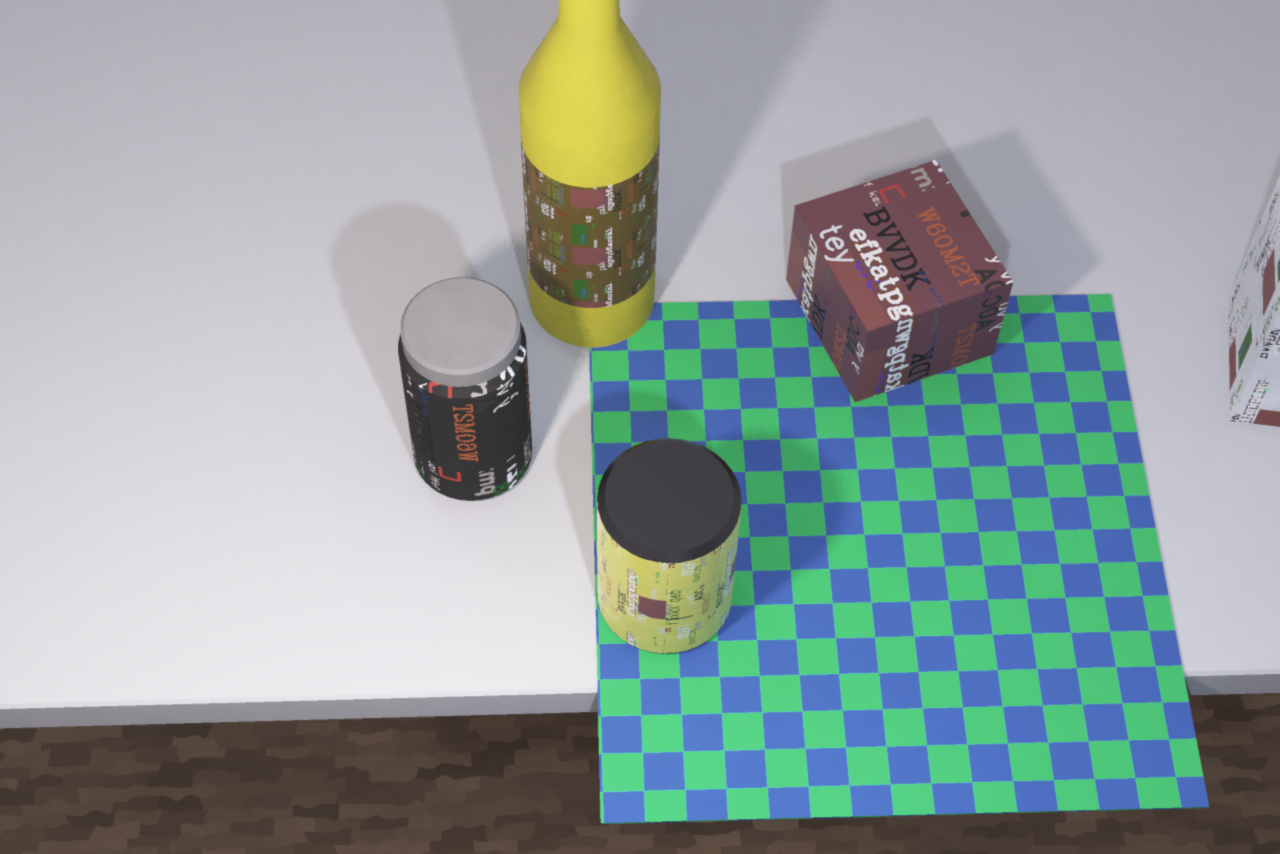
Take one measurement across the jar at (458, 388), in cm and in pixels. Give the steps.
Real size ~ 6.6 cm
Edge pixels: (404, 392), (528, 385)
Apparent size = sqrt((528 - 404)**2 + (392 - 385)**2) = 124 px
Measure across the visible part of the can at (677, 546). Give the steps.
Real size ~ 7.1 cm
Edge pixels: (597, 546), (736, 546)
Apparent size = 736 - 597 = 139 px
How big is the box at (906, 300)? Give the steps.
Real size ~ 12.0 cm
Edge pixels: (865, 182), (932, 375)
Apparent size = sqrt((932 - 865)**2 + (375 - 182)**2) = 204 px
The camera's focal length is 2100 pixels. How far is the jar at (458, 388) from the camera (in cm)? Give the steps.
Depth = focal length * real size / apparent size = 2100 * 6.6 / 124 = 111.8 cm
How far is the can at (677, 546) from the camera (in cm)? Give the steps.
Depth = focal length * real size / apparent size = 2100 * 7.1 / 139 = 107.3 cm
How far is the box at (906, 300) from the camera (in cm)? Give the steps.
Depth = focal length * real size / apparent size = 2100 * 12.0 / 204 = 123.5 cm
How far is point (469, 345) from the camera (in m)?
1.097
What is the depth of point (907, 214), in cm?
121.9
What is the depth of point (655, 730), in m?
1.121
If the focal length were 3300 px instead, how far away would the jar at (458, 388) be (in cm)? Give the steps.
Depth = focal length * real size / apparent size = 3300 * 6.6 / 124 = 175.6 cm
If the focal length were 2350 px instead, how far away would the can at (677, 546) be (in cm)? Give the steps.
Depth = focal length * real size / apparent size = 2350 * 7.1 / 139 = 120.0 cm
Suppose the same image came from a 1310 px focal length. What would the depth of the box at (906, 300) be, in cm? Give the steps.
Depth = focal length * real size / apparent size = 1310 * 12.0 / 204 = 77.1 cm
